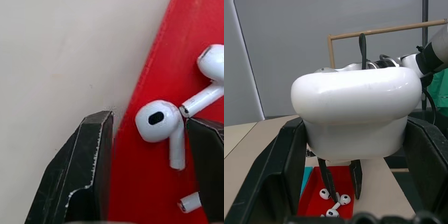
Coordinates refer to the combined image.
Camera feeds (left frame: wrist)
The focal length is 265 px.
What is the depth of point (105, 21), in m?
0.112
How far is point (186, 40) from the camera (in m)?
0.111
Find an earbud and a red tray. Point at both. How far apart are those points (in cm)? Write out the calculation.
Earbud: pixel (161, 125), depth ≈ 10.3 cm
Red tray: pixel (223, 26), depth ≈ 11.1 cm
Offset across the image ≈ 4.9 cm
Depth offset = 11.1 − 10.3 = 0.8 cm
Total distance = √(offset across the image² + depth offset²) = √(4.9² + 0.8²) = 5.0 cm
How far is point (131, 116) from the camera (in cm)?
11.3
